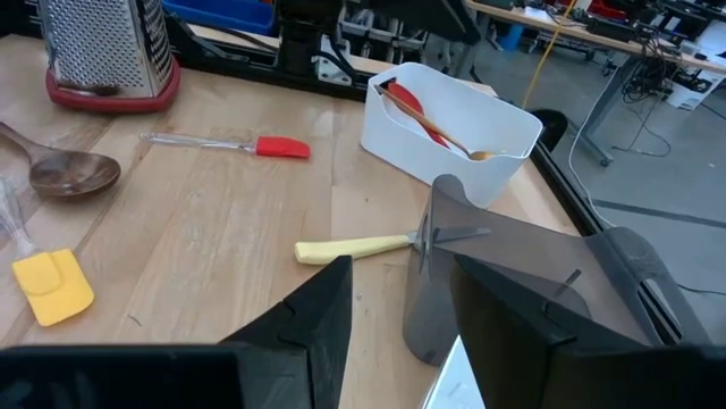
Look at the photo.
* **distance camera to the pale-handled knife at (313, 253) (centimeters):** 30.4
* **the pale-handled knife at (313, 253) horizontal side vs hand:** left
